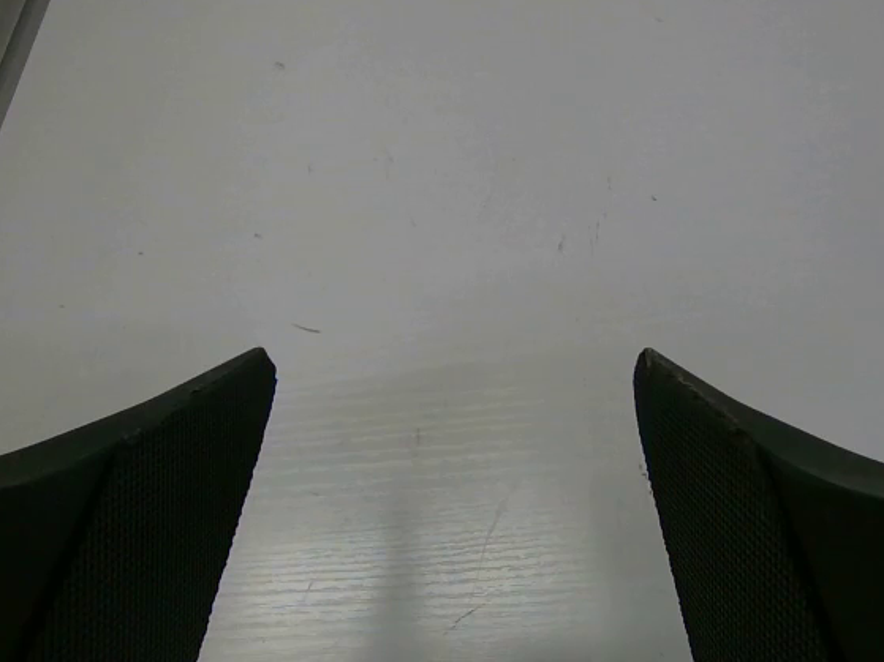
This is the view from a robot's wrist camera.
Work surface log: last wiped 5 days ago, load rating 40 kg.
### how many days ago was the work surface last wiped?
The work surface was last wiped 5 days ago.

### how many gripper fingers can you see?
two

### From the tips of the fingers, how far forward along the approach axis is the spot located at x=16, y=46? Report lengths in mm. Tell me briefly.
Looks like 247 mm.

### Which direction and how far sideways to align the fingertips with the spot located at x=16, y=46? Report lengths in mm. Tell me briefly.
259 mm left or so.

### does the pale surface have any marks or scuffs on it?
yes, several small ones

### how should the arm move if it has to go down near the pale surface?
slowly, stopping before the tips scrape it

